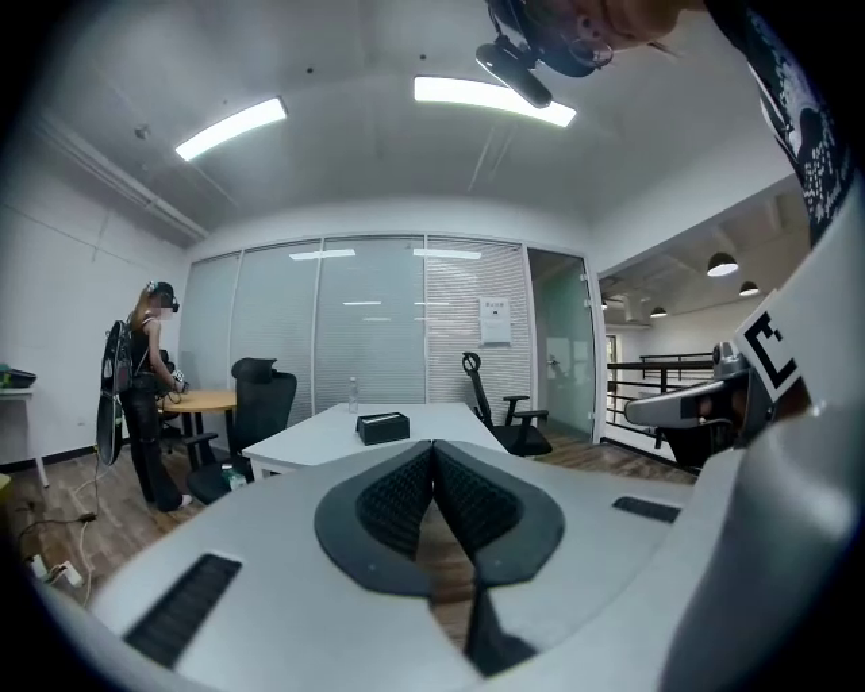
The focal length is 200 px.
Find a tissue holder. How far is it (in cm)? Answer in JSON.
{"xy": [381, 427], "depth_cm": 79.7}
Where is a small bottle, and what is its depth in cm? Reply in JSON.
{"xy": [353, 393], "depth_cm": 126.0}
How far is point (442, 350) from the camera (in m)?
1.887
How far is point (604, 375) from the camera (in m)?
1.972
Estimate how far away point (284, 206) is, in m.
1.870
